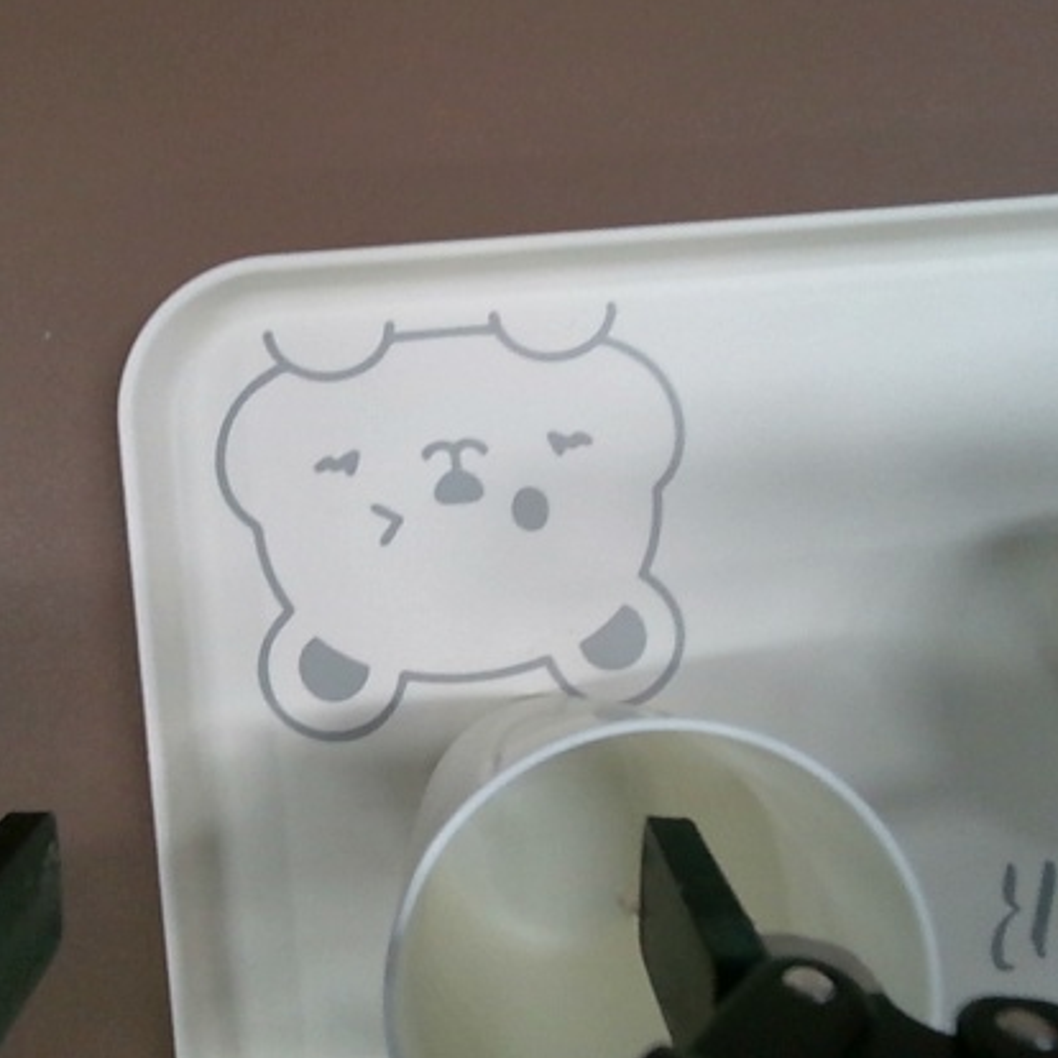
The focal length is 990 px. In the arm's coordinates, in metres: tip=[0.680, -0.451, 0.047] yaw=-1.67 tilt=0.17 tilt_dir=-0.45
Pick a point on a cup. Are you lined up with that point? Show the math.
Cup: at (520, 995)
Where the gripper would land: (351, 800)
Offset right in the picture ≈ 0.035 m
Offset up in the picture ≈ -0.040 m
Picture right, in the arm's axes = (cos(yaw), sin(yaw)) = (cos(-1.67), sin(-1.67)) = (-0.099, -0.995)
Picture up, in the arm's axes = (-sin(yaw), cos(yaw)) = (0.995, -0.099)
Move = offset right × picture right + offset up × picture up = 0.035 × (-0.099, -0.995) + (-0.040) × (0.995, -0.099) = (-0.043, -0.031) m
Target = tip + move = (0.680, -0.451) + (-0.043, -0.031) = (0.637, -0.482) m
Length of the move = √((-0.043)² + (-0.031)²) = 0.053 m
Lined up (within 0.02 m)? 0.053 ≥ 0.02, so no
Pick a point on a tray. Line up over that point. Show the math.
Tray: at (788, 474)
Where the gripper would land: (351, 800)
Offset right in the picture ≈ 0.100 m
Offset up in the picture ≈ 0.070 m
Picture right, in the arm's axes = (cos(yaw), sin(yaw)) = (cos(-1.67), sin(-1.67)) = (-0.099, -0.995)
Picture up, in the arm's axes = (-sin(yaw), cos(yaw)) = (0.995, -0.099)
Move = offset right × picture right + offset up × picture up = 0.100 × (-0.099, -0.995) + 0.070 × (0.995, -0.099) = (0.060, -0.106) m
Target = tip + move = (0.680, -0.451) + (0.060, -0.106) = (0.740, -0.557) m
Length of the move = √(0.060² + (-0.106)²) = 0.122 m
Lined up before the move (within 0.02 m)? 0.122 ≥ 0.02, so no
